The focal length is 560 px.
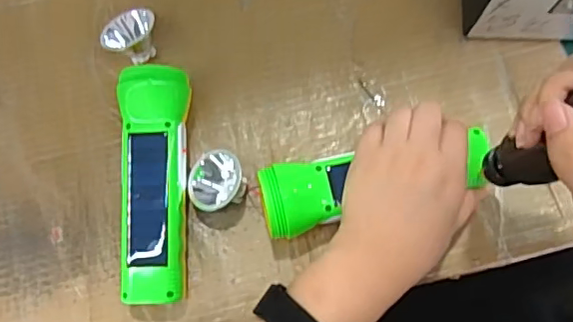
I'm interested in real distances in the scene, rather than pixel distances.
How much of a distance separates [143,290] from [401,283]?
0.170m

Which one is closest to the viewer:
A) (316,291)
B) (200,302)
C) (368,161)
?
(316,291)

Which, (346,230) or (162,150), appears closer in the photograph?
(346,230)

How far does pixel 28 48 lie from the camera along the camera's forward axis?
1.457ft

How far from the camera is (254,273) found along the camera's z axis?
1.333 feet

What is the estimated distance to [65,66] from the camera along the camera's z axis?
439 mm

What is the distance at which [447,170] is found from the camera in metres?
0.348

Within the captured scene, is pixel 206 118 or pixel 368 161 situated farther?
pixel 206 118

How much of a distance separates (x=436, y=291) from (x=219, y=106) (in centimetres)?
27.1

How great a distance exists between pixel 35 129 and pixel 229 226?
169mm

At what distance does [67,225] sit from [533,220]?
345 mm

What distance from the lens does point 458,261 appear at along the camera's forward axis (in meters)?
0.407

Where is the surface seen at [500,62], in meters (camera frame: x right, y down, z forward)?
(0.167, -0.077, 0.433)

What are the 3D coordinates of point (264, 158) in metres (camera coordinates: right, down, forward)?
(-0.017, -0.002, 0.424)

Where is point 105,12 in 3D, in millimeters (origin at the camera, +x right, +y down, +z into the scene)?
(-147, -120, 450)

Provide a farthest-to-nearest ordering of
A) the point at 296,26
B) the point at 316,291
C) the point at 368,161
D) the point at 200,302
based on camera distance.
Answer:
the point at 296,26
the point at 200,302
the point at 368,161
the point at 316,291

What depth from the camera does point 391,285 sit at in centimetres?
34.1

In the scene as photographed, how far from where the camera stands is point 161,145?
38.8cm

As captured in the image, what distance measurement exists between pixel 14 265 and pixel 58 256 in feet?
0.109

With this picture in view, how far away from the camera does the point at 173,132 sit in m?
0.391

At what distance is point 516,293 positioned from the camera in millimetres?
490

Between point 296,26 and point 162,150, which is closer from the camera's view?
point 162,150

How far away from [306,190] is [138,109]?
0.131 m
